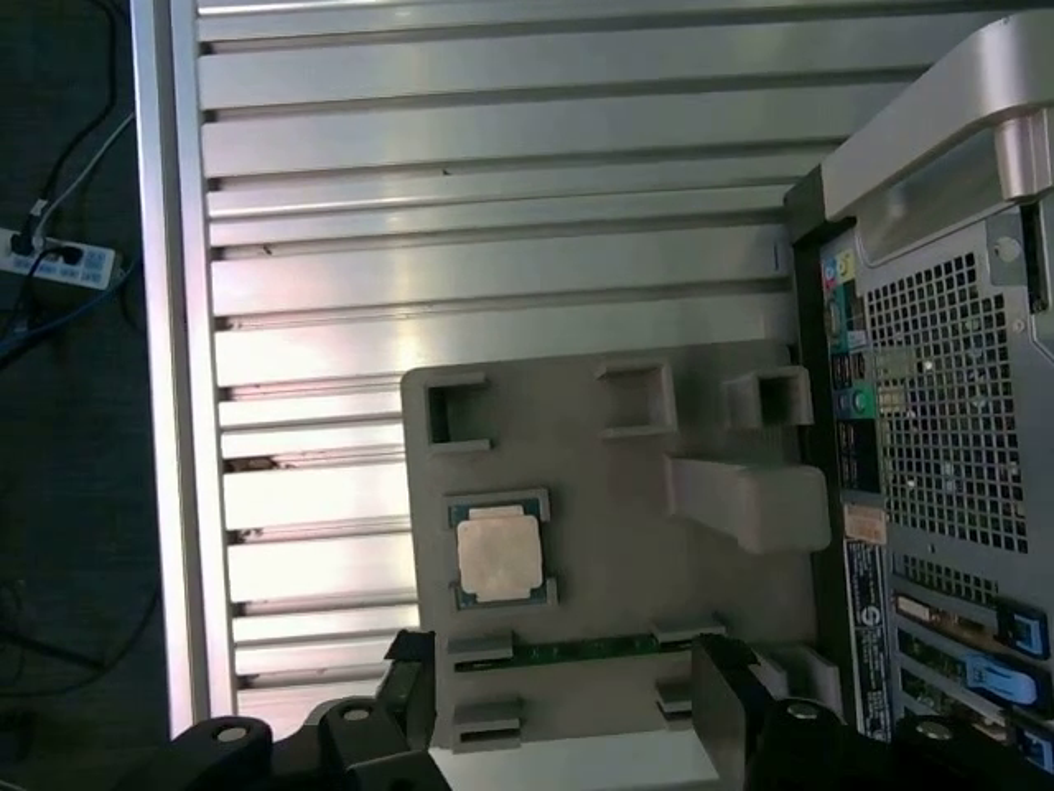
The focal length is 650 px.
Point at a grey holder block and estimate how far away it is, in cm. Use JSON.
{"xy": [769, 510], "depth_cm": 21.9}
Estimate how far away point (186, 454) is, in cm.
35.9
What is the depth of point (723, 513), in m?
0.25
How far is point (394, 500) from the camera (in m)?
0.36
